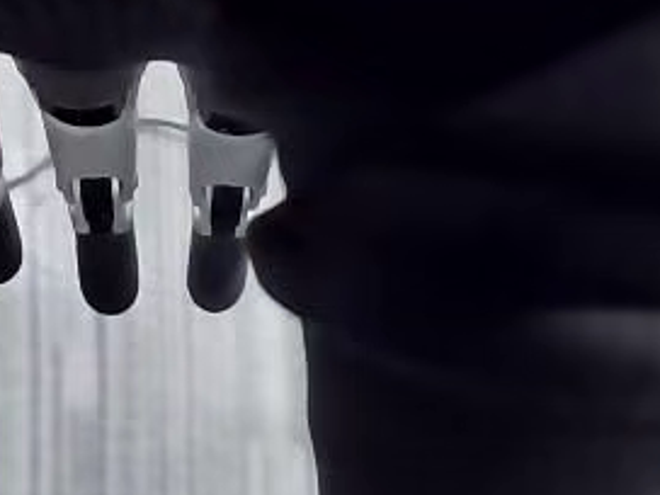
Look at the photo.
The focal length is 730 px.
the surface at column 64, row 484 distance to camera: 0.563m
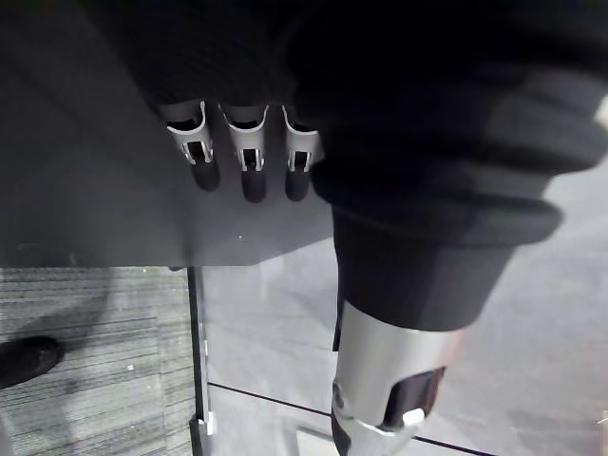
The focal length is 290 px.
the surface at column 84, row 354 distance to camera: 0.540m
